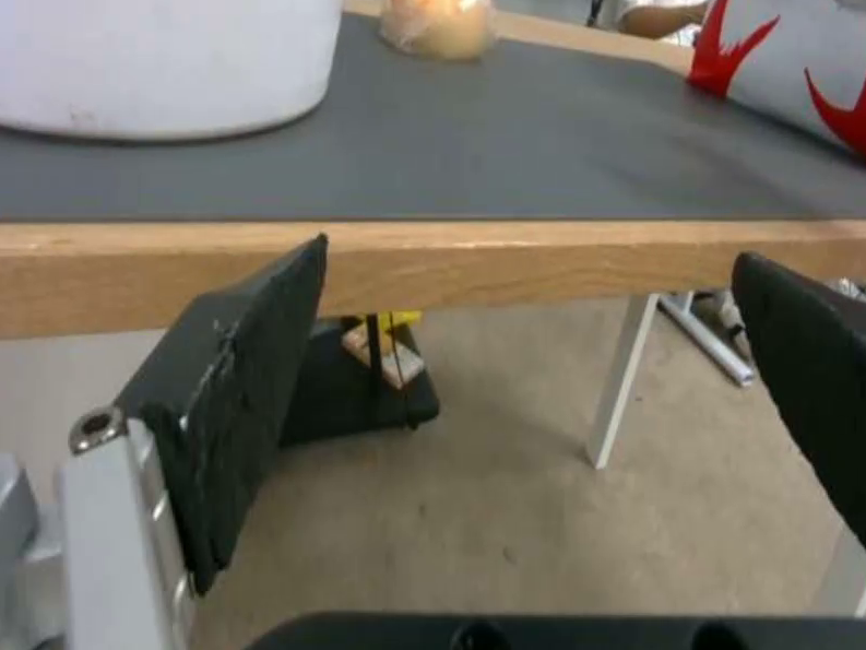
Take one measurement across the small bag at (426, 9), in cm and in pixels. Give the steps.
Real size ≈ 9.8 cm
Opposite edges: (382, 9), (493, 9)
Size in pixels = 493 - 382 = 111 px
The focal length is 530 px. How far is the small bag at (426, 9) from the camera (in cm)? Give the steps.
Distance = focal length * real size / size in pixels = 530 * 9.8 / 111 = 46.8 cm
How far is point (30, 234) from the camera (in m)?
0.159
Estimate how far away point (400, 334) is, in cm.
144.7
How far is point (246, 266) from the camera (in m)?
0.182
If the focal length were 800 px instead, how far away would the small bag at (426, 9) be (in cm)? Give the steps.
Distance = focal length * real size / size in pixels = 800 * 9.8 / 111 = 70.6 cm
